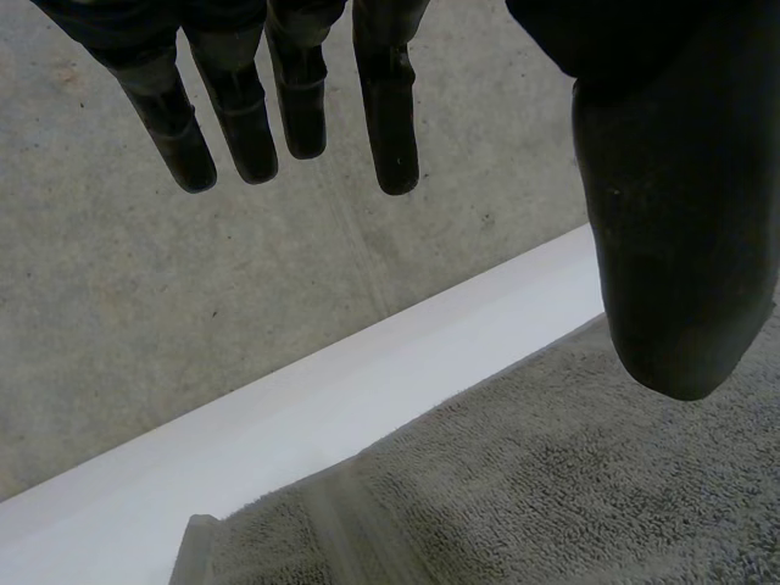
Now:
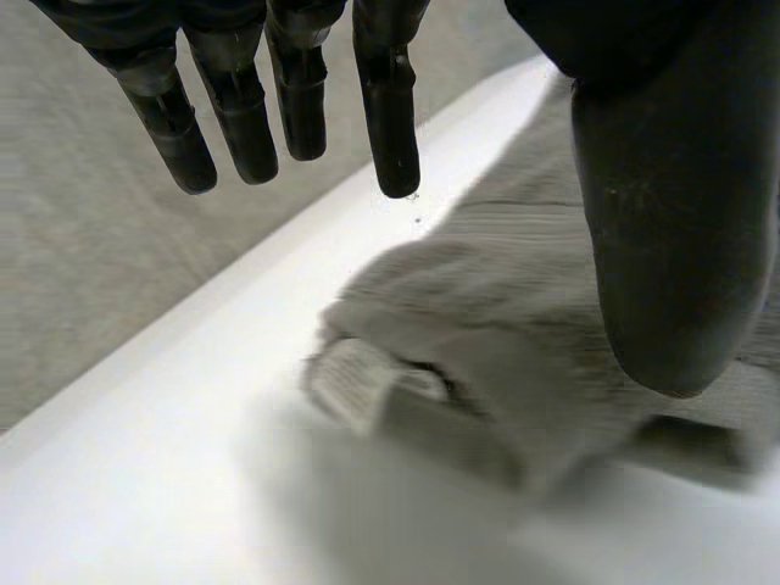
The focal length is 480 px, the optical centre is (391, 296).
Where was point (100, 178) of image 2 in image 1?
[327, 211]
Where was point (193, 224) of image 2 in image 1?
[387, 265]
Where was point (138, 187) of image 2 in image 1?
[353, 224]
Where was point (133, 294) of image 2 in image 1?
[325, 314]
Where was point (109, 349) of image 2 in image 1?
[294, 357]
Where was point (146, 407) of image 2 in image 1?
[342, 413]
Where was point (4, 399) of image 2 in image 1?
[209, 377]
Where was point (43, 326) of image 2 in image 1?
[253, 323]
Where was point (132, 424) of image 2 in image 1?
[329, 425]
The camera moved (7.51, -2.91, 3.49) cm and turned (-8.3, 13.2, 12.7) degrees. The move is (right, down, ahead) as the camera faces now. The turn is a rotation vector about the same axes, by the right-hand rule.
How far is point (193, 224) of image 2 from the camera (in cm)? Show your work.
In image 1: (387, 265)
Lens distortion: small
With the camera's turn undone = (387, 265) rotated by (8.3, -13.2, -12.7) degrees = (259, 207)
Disparity in x = 259 - 193 = 66 px
Pixels from centre = 259 - 391 = -132 px
Depth = (focal length * move right - pixels from centre * move ahead) / disparity = (480 * 7.51 - (-132) * 3.49) / 66 = (3604.8 - (-460.68)) / 66 = 4065.48 / 66 = 61.6 cm
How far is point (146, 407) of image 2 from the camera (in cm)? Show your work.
In image 1: (342, 413)
Lens distortion: small
With the camera's turn undone = (342, 413) rotated by (8.3, -13.2, -12.7) degrees = (250, 366)
Disparity in x = 250 - 146 = 104 px
Pixels from centre = 250 - 391 = -141 px
Depth = (focal length * move right - pixels from centre * move ahead) / disparity = (480 * 7.51 - (-141) * 3.49) / 104 = (3604.8 - (-492.09)) / 104 = 4096.89 / 104 = 39.4 cm
